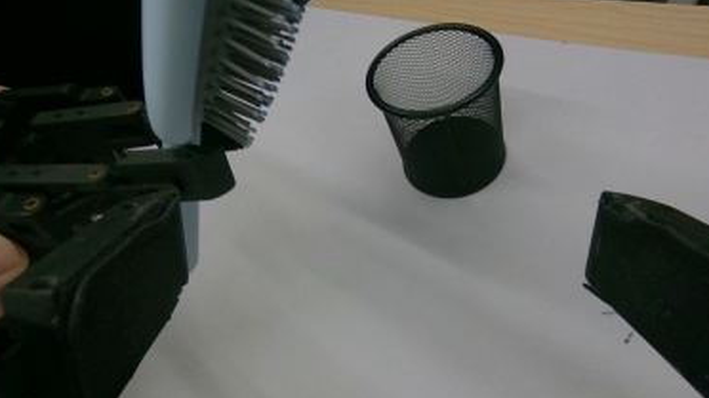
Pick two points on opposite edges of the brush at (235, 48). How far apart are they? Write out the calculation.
Real span ≈ 3.9 cm
Edge pixels: (143, 48), (290, 48)
Apparent span = 290 - 143 = 147 px
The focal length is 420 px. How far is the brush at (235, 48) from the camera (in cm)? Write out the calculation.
Distance from the camera = focal length × real span / apparent span = 420 × 3.9 / 147 = 11.1 cm
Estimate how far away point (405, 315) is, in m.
0.278
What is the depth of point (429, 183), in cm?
31.6
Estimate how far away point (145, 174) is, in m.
0.154
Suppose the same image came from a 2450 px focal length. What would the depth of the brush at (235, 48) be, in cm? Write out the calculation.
Distance from the camera = focal length × real span / apparent span = 2450 × 3.9 / 147 = 65.0 cm
